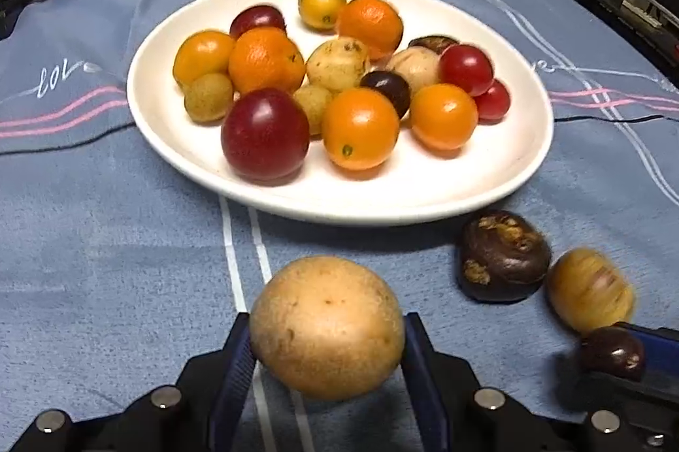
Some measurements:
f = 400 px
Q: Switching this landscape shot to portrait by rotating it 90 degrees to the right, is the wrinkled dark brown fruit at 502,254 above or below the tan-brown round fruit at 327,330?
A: Below.
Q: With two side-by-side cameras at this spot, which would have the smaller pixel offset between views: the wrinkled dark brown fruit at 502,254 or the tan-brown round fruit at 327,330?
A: The wrinkled dark brown fruit.
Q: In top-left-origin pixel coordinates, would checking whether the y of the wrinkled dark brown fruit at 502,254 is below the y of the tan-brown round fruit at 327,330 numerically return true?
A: Yes.
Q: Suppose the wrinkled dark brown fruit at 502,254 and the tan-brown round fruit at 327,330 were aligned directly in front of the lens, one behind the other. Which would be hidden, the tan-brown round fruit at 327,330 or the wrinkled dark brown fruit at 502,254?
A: The wrinkled dark brown fruit.
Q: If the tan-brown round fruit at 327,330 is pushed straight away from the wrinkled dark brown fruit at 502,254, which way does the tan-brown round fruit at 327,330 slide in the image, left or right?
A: Left.
